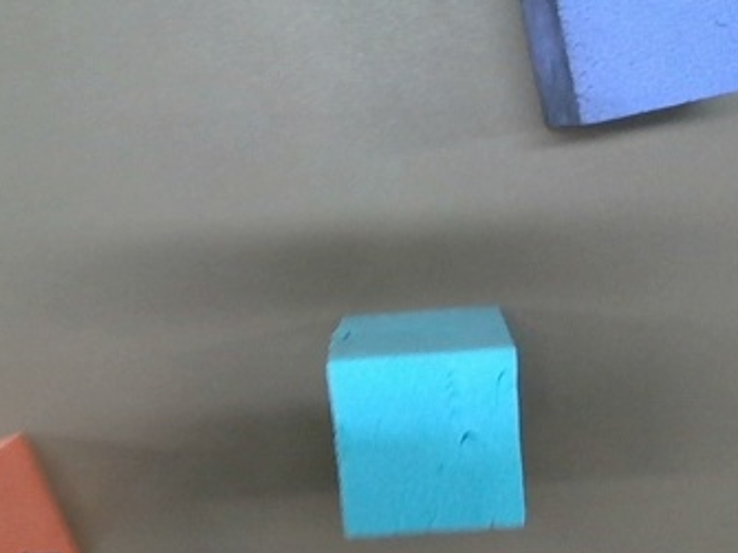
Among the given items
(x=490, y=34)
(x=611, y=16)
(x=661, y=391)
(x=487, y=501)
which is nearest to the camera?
(x=611, y=16)

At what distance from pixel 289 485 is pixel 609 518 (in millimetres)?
126

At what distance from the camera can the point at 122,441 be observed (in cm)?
33.5

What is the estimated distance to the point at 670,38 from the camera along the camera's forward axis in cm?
24.6

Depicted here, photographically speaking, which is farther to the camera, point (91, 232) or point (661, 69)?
point (91, 232)

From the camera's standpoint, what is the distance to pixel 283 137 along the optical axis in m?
0.31

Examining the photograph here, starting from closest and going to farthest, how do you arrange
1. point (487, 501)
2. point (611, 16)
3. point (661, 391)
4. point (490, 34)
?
point (611, 16) → point (487, 501) → point (490, 34) → point (661, 391)

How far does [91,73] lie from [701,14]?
8.22 inches

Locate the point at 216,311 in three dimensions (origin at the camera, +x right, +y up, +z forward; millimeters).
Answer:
(-58, -13, 325)

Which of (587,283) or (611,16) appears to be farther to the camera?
(587,283)

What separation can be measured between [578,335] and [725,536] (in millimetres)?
102

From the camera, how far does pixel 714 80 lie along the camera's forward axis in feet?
0.81

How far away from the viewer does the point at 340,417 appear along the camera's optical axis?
26.8 centimetres

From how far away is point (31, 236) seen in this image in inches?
12.66

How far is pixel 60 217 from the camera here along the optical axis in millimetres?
320

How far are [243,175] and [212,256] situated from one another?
0.03 m

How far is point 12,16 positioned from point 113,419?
15.6cm

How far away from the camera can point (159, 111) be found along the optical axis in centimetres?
31.2

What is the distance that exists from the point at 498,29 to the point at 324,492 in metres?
0.19

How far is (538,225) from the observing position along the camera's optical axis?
0.32m

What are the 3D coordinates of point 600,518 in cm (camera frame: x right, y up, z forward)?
(9.1, -9.5, 33.7)

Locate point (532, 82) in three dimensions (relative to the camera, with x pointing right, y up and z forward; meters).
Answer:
(0.059, 0.070, 0.308)
